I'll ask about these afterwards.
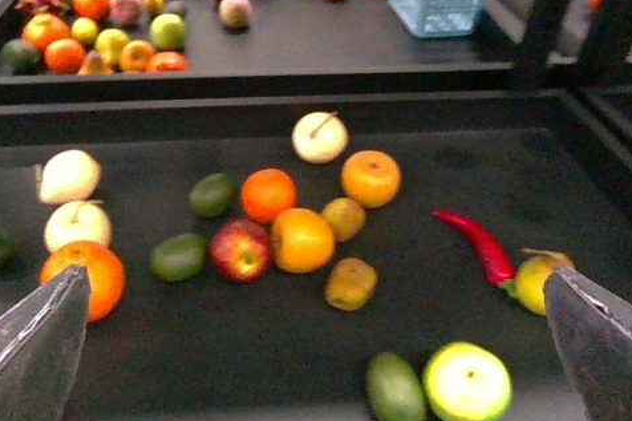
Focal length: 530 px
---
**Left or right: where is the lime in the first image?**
left

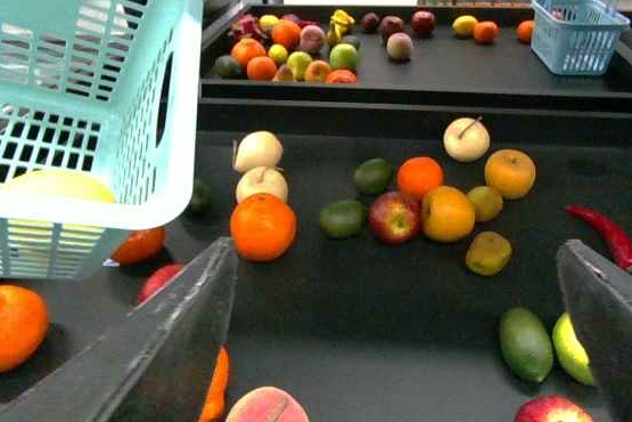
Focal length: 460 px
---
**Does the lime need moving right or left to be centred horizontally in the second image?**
left

